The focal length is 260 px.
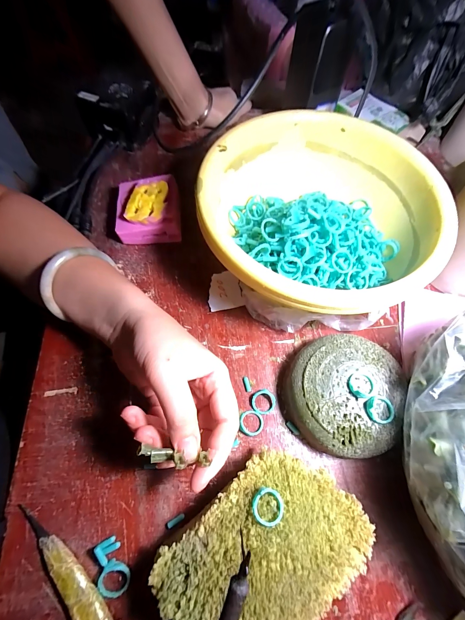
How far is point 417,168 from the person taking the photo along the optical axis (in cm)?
26.5

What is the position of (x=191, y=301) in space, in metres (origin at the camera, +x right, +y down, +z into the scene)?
(-0.044, -0.005, 0.290)

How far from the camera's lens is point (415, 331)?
266 mm

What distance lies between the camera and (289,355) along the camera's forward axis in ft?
0.851

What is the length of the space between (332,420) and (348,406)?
1.8cm

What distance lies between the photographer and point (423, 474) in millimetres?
159

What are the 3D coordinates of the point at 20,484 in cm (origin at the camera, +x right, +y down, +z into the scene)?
(-17.3, 14.5, 20.6)

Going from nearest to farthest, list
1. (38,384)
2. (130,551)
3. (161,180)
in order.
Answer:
1. (130,551)
2. (38,384)
3. (161,180)

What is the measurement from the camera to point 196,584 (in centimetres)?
15.0

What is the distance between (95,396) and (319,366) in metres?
0.206

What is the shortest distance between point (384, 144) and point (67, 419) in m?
0.415

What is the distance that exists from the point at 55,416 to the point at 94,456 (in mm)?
52

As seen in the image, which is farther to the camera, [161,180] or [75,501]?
[161,180]

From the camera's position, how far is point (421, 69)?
0.367 meters

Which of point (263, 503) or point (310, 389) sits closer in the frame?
point (263, 503)

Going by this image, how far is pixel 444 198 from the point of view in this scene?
0.783ft

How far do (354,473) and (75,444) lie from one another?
0.798 feet

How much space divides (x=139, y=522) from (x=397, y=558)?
206mm

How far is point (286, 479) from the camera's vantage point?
181 millimetres

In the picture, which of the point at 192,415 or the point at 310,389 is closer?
the point at 192,415

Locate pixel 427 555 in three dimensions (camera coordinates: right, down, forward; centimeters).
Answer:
(15.4, 19.6, 18.1)

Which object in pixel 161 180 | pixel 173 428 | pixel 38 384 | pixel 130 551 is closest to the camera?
pixel 173 428

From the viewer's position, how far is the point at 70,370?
0.822ft
